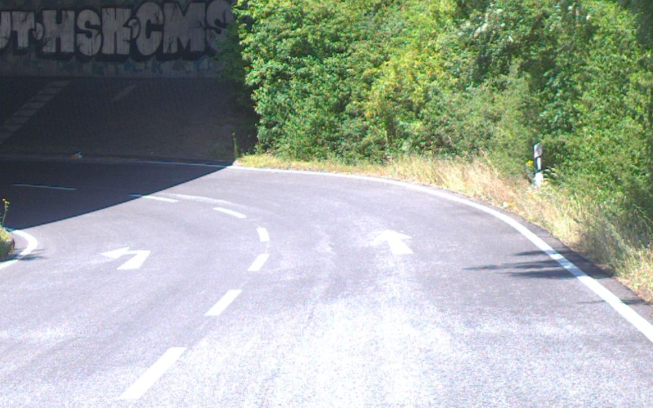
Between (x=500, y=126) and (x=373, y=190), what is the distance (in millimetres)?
3025

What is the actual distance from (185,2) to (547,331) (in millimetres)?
44829

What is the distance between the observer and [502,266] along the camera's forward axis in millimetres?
23415

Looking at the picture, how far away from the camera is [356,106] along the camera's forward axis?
4925cm

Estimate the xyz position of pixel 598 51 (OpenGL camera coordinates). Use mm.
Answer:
(3897, 2172, -31899)

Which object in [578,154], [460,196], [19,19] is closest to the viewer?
[578,154]

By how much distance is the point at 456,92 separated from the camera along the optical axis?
148ft

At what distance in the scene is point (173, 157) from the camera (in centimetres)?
5330

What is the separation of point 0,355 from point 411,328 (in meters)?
3.29

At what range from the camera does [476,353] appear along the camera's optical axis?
49.5 ft

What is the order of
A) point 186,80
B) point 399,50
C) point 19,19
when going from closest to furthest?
1. point 399,50
2. point 186,80
3. point 19,19

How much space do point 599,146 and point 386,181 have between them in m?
10.5

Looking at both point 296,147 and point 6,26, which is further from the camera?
point 6,26

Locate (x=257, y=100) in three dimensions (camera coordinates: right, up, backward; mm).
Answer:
(-1736, 2562, -55549)

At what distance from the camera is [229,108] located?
55869 millimetres

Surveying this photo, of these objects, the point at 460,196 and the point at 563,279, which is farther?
the point at 460,196

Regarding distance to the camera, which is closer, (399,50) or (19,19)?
(399,50)

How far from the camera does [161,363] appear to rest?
14773 mm

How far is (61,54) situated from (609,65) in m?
35.8

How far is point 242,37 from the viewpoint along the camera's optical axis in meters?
53.6

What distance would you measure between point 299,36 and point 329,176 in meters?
7.53

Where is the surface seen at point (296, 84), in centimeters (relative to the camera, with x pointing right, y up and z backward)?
(-72, 278, -5183)

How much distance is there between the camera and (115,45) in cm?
6225
